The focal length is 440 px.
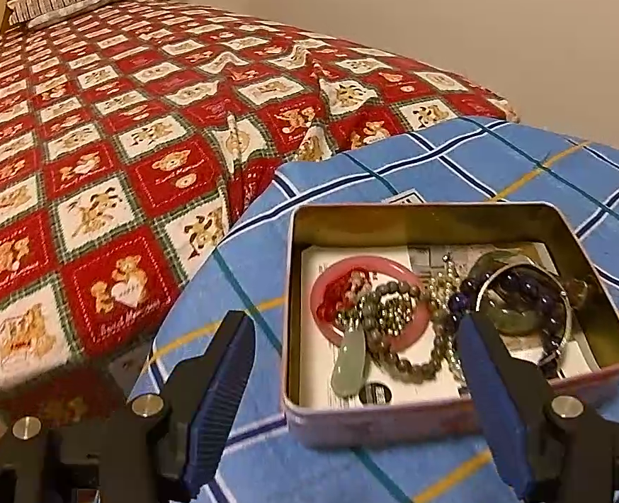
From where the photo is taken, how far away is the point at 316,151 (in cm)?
43.5

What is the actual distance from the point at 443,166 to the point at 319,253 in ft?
0.531

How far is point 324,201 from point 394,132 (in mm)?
181

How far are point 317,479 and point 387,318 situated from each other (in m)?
0.103

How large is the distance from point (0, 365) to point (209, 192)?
249 mm

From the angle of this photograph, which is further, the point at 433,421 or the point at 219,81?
the point at 219,81

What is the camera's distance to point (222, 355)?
99 mm

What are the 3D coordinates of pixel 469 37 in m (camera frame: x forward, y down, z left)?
(1.317, -0.745, -0.553)

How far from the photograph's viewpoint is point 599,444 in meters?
0.060

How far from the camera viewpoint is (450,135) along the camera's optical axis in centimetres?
41.8

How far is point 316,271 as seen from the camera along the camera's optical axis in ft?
0.996

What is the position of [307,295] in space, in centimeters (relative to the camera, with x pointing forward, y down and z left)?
(28.8, 2.9, 0.1)

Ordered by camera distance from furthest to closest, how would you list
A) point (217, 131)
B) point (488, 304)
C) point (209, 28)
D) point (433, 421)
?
point (209, 28) → point (217, 131) → point (488, 304) → point (433, 421)

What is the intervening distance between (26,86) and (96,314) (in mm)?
741

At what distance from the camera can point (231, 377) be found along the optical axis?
0.101m

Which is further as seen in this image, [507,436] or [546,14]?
[546,14]

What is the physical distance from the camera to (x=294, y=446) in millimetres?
219

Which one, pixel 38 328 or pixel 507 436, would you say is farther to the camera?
pixel 38 328

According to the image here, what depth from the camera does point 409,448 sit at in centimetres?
21.5

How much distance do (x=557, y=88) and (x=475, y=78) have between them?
12.69 inches

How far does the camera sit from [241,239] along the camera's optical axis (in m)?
0.333

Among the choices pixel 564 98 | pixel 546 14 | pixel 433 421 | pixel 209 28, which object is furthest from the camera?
pixel 564 98

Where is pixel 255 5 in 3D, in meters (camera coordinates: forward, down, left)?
(2.157, -1.365, 0.334)
